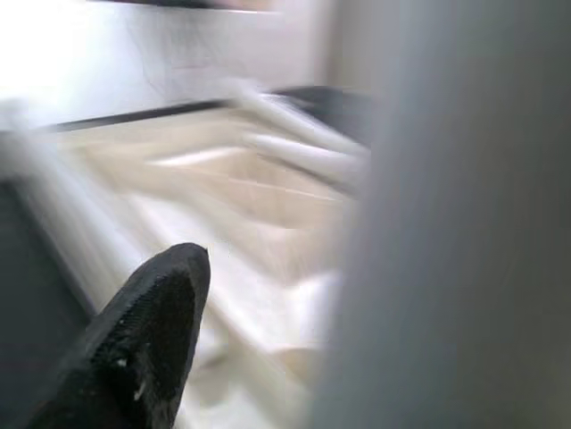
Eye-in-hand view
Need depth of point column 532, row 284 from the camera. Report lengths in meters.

0.080 meters

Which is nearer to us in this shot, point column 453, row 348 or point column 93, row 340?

Point column 93, row 340

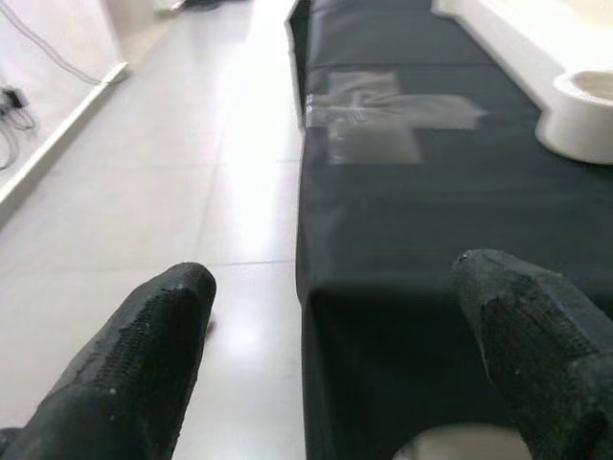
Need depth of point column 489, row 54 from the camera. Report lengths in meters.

0.405 meters

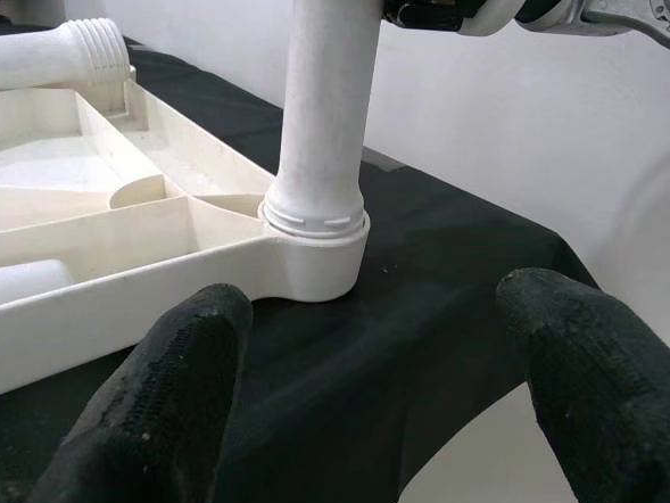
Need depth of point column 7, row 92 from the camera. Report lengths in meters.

0.354 meters

